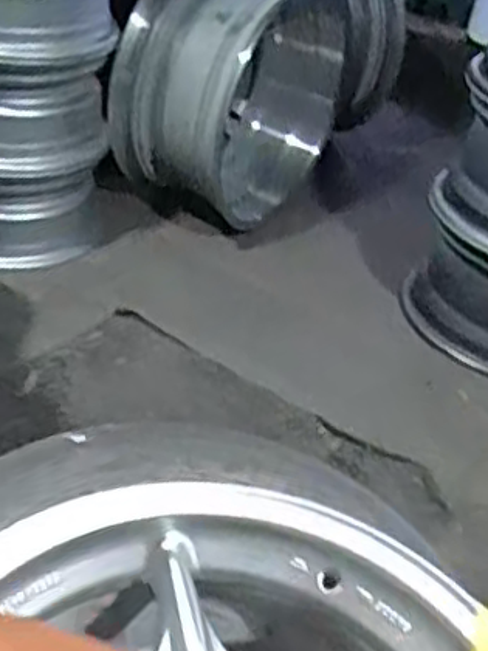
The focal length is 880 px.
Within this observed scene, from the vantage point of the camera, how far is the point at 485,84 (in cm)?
140.9

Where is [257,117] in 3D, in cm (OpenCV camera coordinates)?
(2.8, -43.2, 185.9)

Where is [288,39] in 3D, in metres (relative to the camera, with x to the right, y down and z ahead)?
(0.084, -0.542, 1.707)

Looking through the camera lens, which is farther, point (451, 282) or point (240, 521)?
point (451, 282)

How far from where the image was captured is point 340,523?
1.897ft

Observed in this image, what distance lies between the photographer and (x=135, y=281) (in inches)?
58.41

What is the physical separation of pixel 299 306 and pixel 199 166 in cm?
41.9

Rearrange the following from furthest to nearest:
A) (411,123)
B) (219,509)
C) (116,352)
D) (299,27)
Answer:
(411,123), (299,27), (116,352), (219,509)

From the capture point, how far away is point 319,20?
1632mm

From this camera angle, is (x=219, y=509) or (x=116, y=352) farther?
(x=116, y=352)

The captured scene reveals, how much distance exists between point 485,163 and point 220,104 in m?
0.497

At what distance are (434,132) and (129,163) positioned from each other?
2.177 feet

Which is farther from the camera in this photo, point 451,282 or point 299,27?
point 299,27

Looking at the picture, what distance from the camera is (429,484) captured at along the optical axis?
45.02 inches

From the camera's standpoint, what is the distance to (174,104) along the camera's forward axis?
1.691m

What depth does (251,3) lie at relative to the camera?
147.9 cm

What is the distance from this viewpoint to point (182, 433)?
909 mm

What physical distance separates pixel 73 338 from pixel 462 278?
2.115ft

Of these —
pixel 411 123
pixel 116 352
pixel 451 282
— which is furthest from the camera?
pixel 411 123

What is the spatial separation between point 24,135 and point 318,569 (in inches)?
41.39

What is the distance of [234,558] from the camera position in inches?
22.84

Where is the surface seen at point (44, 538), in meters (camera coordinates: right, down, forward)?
(-0.124, 0.132, 0.538)

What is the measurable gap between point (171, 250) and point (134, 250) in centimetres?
6.9
